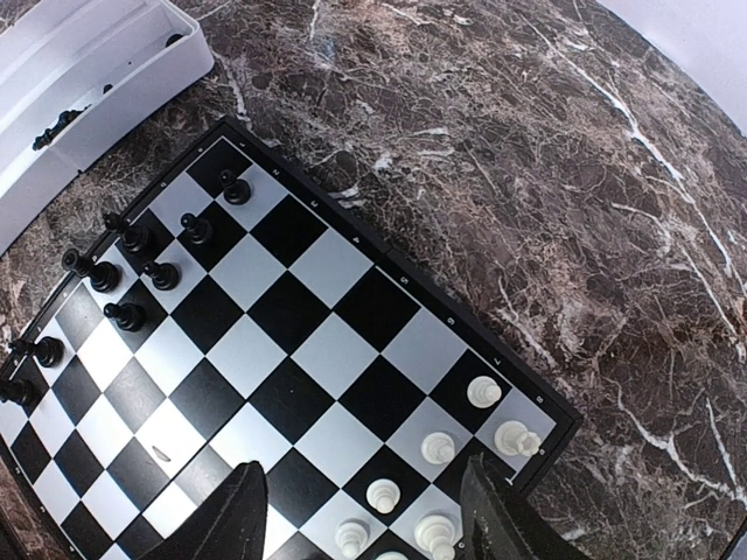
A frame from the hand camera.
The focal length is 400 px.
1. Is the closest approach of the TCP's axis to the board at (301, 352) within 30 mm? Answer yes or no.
no
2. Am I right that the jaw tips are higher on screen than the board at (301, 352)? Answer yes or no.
no
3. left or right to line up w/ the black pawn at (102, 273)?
left
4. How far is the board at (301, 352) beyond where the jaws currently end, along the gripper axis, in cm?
approximately 9.9 cm
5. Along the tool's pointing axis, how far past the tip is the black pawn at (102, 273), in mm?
approximately 117 mm
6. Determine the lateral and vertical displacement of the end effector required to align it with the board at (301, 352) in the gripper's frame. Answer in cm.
left: 3.1 cm, then down: 2.9 cm
